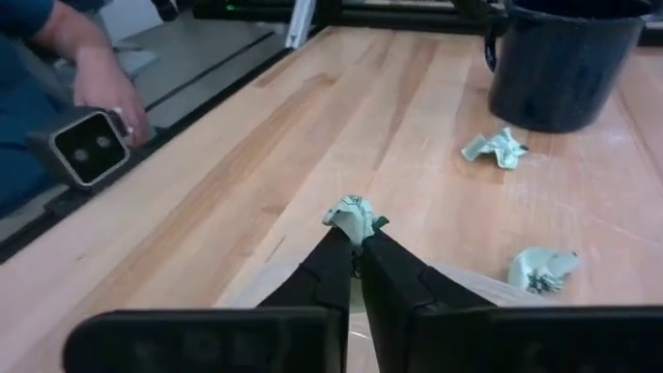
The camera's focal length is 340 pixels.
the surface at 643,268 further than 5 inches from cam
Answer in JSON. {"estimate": true}
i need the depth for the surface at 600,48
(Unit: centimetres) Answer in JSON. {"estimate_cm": 23.0}
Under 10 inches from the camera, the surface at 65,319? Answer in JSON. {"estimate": true}
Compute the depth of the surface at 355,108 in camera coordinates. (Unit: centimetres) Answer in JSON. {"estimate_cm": 32.9}
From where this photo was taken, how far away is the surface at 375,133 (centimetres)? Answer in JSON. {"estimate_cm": 29.3}
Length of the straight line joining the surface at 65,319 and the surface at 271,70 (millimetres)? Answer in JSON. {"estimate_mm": 322}
